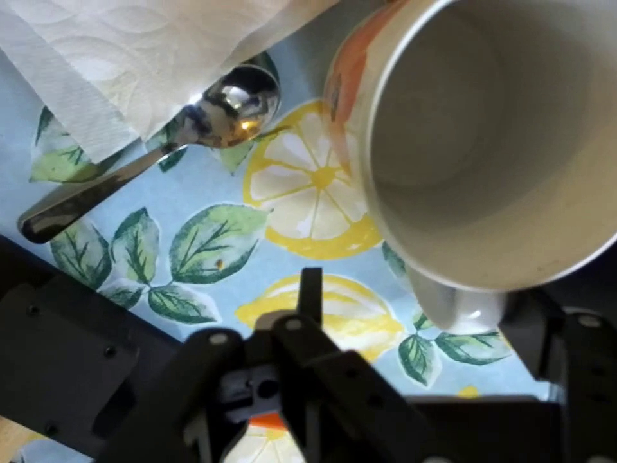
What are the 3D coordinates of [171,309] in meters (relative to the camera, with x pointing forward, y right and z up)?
(0.235, -0.067, -0.039)

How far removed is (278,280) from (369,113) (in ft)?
0.453

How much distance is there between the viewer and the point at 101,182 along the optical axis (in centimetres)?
20.7

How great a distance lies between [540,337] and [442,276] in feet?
0.110

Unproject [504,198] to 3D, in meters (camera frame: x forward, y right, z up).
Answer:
(0.168, 0.071, 0.012)

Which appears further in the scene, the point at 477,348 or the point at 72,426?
the point at 477,348

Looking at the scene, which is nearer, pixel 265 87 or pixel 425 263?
pixel 425 263

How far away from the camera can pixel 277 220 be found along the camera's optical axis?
222 mm

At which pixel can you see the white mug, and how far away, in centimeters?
(509, 148), 18.2 centimeters

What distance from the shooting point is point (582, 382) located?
0.089m

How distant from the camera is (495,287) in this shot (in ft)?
0.426

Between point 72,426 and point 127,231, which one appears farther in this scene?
point 127,231

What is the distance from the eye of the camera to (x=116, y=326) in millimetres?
208

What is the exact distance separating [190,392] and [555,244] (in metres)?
0.109

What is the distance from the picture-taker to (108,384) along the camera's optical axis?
0.635 feet

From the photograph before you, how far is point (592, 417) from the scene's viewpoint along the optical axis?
7.8 centimetres

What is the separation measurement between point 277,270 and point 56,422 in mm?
110

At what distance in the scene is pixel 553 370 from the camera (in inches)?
5.03
